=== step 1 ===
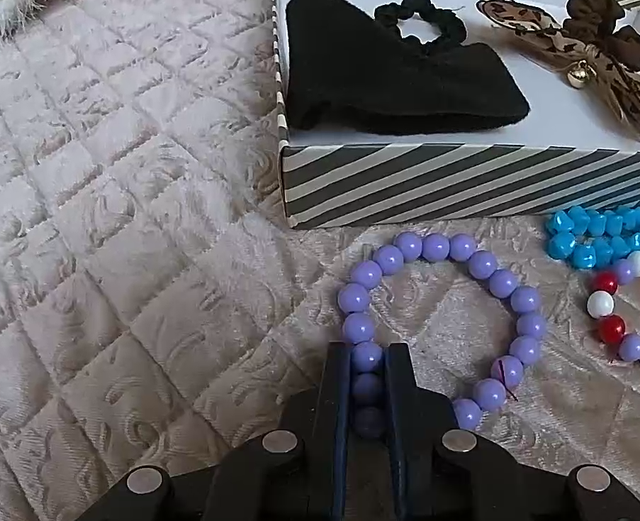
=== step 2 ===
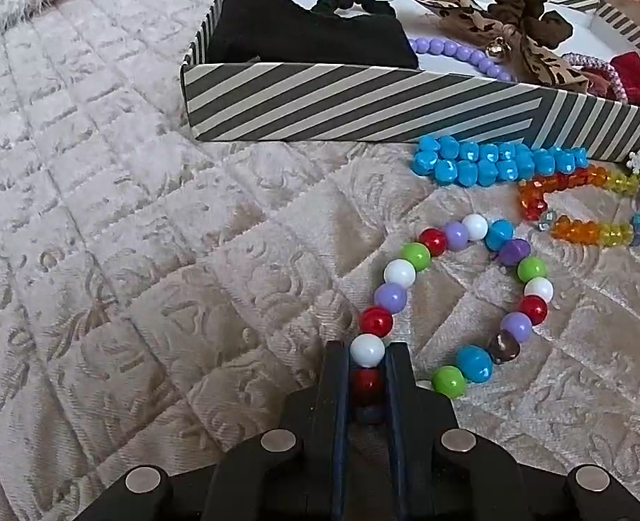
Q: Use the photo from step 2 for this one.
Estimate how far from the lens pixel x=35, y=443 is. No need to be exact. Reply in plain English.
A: Maybe 9 cm.
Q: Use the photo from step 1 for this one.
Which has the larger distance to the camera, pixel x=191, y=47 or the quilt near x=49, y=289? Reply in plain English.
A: Pixel x=191, y=47 is farther.
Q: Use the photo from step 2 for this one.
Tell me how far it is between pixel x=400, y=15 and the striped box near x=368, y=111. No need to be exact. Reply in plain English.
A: Just about 16 cm.
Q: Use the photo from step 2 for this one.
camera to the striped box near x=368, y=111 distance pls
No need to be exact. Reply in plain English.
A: Depth: 16 cm.
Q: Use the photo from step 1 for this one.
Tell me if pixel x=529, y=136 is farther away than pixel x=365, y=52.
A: yes
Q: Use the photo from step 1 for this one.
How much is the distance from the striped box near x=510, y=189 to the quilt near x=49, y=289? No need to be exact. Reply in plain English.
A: Close to 16 cm.
